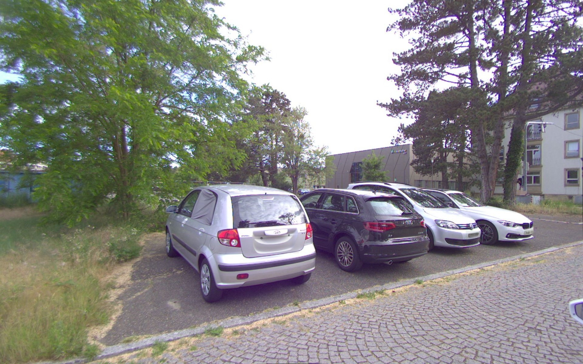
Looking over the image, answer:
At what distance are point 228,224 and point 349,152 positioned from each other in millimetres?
71997

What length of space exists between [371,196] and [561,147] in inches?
1875

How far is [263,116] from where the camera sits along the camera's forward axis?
10457 millimetres

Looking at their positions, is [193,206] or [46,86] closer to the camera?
[193,206]

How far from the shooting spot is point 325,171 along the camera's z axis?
4616cm

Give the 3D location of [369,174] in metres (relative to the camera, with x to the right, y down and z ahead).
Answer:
(12.62, -1.60, 49.41)

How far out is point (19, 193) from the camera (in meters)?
12.0

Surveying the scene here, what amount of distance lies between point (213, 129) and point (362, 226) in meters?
6.65

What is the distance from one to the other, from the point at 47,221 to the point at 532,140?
2071 inches

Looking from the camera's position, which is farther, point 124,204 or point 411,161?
point 411,161

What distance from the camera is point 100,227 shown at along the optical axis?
23.3 feet

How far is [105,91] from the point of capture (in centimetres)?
503

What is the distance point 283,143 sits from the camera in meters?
46.3

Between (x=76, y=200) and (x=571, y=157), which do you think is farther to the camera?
(x=571, y=157)

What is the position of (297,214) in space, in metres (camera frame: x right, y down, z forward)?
(0.05, 0.42, 4.41)

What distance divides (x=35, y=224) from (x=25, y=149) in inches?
89.1

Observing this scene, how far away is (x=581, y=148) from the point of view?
37.3 metres

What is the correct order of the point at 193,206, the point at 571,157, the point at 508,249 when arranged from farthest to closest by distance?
the point at 571,157 → the point at 508,249 → the point at 193,206

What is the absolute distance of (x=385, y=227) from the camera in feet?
17.3

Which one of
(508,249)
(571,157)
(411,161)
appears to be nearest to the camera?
(508,249)

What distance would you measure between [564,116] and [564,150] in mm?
8017

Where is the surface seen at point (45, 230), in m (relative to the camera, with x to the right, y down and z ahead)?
(-5.67, 1.03, 6.81)

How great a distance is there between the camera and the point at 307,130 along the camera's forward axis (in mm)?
46742
